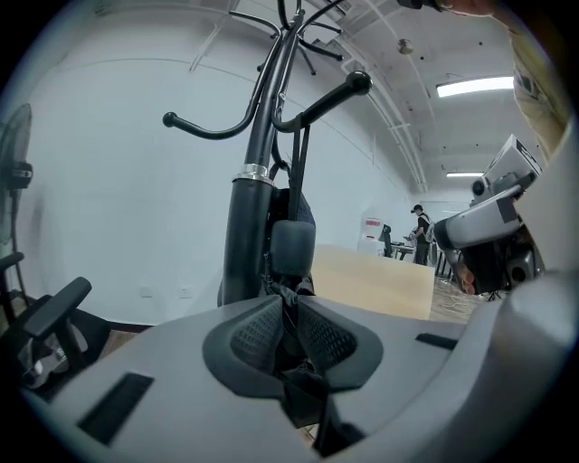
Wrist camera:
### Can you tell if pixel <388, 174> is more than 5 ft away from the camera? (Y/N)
Y.

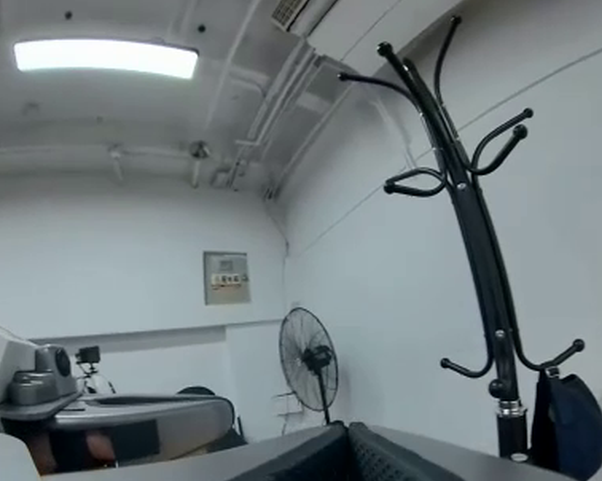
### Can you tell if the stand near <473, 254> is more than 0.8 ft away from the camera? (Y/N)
Y.

